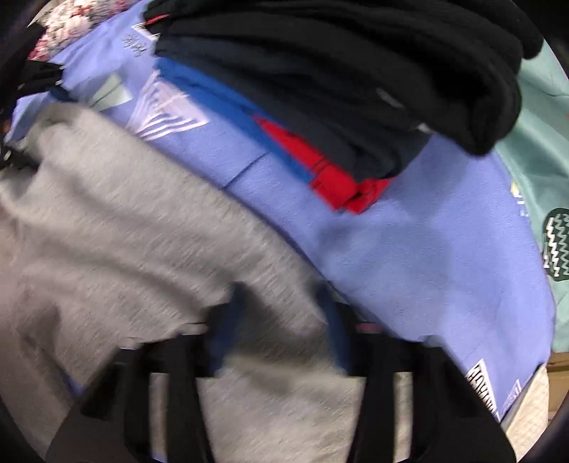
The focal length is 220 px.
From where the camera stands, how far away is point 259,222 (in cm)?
12.4

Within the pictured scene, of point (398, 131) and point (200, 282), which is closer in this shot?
point (398, 131)

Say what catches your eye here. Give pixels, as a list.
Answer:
- teal cover (537, 142)

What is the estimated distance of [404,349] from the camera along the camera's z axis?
6.7 cm

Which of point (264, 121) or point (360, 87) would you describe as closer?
point (360, 87)

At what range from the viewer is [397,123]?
7.2 centimetres

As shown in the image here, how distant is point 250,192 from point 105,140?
148 millimetres

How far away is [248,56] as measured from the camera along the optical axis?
0.07 metres

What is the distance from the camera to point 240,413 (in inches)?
4.13

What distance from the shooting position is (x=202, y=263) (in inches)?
4.70

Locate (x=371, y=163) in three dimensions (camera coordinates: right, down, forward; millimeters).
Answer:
(41, -32, 92)

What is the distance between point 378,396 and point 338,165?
0.10m

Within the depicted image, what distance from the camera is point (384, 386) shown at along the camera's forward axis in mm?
50

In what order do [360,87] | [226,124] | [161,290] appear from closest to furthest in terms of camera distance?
[360,87], [161,290], [226,124]

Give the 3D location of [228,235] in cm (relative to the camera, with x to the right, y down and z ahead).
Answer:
(-3.0, 0.2, 12.3)

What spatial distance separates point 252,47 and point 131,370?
0.13 m

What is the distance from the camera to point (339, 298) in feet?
0.34

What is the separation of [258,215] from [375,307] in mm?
92
